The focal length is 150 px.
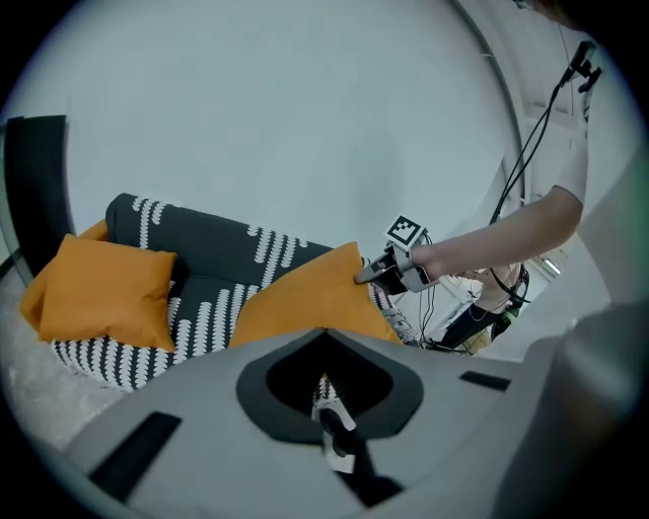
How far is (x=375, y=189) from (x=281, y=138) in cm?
53.3

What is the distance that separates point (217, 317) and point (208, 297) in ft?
0.373

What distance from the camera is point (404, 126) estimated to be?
1.963 ft

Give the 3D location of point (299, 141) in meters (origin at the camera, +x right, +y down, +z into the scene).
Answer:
(-0.096, -0.491, 0.553)

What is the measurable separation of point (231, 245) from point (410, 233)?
69.2 centimetres

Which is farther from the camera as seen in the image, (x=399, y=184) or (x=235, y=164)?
(x=399, y=184)

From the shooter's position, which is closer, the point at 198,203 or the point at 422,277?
the point at 422,277

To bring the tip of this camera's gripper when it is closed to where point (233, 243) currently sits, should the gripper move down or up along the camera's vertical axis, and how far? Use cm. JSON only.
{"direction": "up", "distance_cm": 11.5}

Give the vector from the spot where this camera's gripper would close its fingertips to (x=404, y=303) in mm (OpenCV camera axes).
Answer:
(876, 450, 1394)

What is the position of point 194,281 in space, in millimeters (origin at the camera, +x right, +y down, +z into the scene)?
(-599, 113, 589)

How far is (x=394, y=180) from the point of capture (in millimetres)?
770

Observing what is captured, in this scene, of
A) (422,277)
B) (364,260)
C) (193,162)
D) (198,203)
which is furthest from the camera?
(364,260)

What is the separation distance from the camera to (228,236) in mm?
624

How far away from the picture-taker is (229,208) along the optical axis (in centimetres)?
62.1

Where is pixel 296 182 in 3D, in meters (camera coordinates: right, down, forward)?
(-0.117, -0.338, 0.650)

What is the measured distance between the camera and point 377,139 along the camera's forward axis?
2.032 feet

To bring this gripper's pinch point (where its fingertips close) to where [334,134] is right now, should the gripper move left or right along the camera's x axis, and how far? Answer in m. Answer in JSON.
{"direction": "right", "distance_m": 0.044}

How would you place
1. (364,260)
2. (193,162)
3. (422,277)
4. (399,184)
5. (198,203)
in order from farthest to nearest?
(364,260)
(399,184)
(198,203)
(193,162)
(422,277)

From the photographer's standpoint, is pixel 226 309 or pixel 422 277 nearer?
pixel 422 277

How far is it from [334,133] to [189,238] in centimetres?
79.9

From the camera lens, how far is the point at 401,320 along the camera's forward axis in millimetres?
739

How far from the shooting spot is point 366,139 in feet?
2.001

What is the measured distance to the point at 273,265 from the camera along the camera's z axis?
0.745 m

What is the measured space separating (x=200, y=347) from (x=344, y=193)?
2.926 feet

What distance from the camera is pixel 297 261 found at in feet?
2.589

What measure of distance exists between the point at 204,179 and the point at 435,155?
1.278 meters

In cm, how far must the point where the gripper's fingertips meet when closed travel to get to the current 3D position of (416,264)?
24.9
